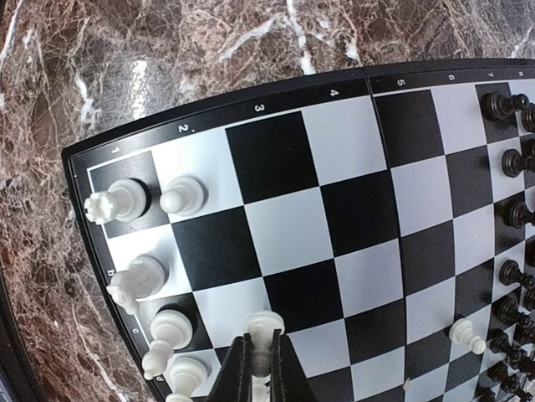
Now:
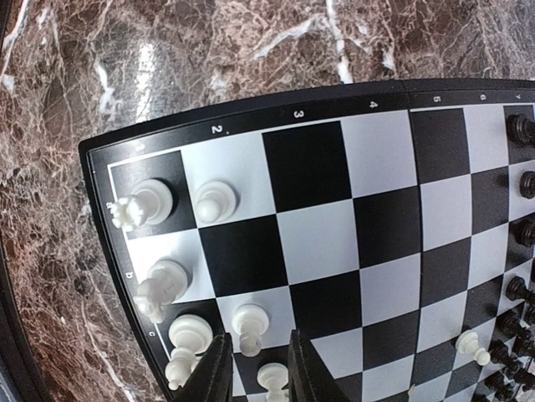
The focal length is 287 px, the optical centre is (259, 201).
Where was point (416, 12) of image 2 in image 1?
[378, 2]
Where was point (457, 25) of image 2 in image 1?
[422, 11]
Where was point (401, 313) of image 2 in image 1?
[385, 303]
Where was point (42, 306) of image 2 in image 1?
[36, 311]
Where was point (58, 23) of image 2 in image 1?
[41, 43]
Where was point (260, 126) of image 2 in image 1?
[223, 122]
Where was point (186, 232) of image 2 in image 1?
[160, 228]
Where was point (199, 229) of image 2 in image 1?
[172, 224]
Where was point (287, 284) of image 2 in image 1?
[260, 275]
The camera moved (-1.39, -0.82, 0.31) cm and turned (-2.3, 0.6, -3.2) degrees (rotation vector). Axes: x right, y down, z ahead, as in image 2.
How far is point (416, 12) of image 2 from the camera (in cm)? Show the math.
In image 1: (378, 2)
Lens distortion: too large to triangulate
Depth ~ 11.2 cm
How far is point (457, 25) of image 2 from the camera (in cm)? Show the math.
In image 1: (422, 11)
Lens distortion: too large to triangulate
Depth ~ 11.3 cm
